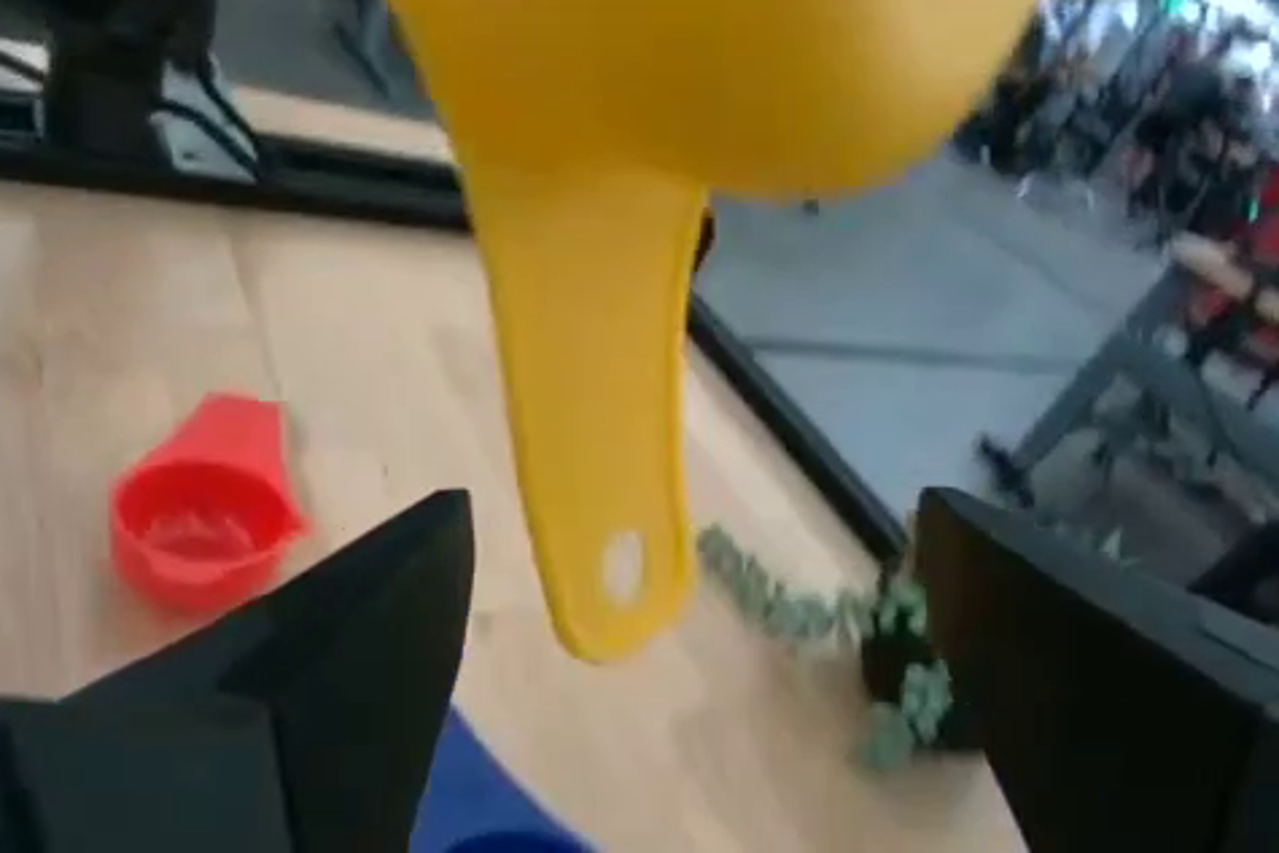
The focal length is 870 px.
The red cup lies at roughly 31.0 cm from the camera.
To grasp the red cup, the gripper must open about 7.1 cm.
